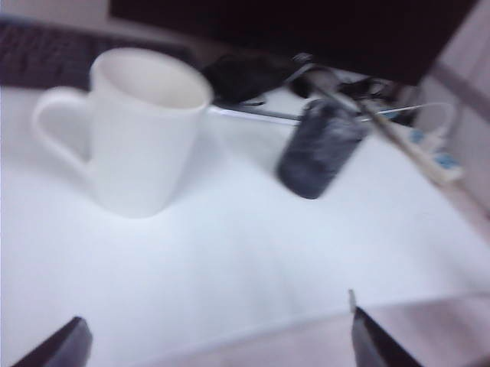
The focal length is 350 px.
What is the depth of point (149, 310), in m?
0.259
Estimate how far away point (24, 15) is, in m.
0.483
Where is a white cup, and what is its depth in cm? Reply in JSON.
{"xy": [145, 129], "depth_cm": 24.3}
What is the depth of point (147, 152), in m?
0.259
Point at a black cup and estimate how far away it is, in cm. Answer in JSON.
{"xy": [317, 150], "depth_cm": 37.9}
